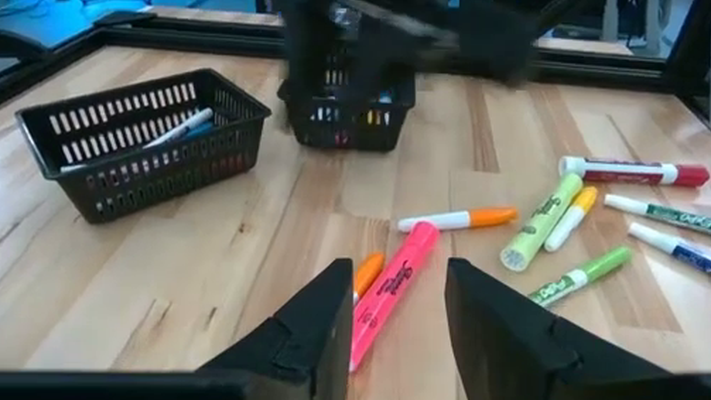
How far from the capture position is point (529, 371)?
2.56 inches

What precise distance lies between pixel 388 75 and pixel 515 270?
0.149 m

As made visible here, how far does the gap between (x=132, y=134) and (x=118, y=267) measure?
0.481 ft

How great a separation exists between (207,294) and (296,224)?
8.1 centimetres

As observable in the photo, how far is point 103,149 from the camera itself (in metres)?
0.377

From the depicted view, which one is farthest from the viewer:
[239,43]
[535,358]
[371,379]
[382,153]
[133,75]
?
[239,43]

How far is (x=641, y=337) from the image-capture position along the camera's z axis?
0.841 feet

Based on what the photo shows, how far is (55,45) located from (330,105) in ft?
1.271

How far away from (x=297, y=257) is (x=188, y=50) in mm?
414

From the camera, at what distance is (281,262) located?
11.63 inches

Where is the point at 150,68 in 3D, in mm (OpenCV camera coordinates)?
(-243, -156, 543)

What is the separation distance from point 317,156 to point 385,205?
0.088 m

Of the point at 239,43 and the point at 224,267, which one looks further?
the point at 239,43

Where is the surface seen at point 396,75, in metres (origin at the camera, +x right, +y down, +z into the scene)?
(0.023, -0.069, 0.254)

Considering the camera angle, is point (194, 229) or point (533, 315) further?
point (194, 229)

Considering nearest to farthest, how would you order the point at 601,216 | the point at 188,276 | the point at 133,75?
1. the point at 188,276
2. the point at 601,216
3. the point at 133,75

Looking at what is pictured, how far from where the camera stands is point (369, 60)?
23.2cm

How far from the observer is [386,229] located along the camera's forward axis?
32.5cm

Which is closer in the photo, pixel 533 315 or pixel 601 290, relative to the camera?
pixel 533 315

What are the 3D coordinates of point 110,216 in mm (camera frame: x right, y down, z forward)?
(-170, 12, 318)

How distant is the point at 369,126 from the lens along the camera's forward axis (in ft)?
1.264

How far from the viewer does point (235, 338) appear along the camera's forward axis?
0.249 m

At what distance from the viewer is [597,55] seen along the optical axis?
57.5 centimetres
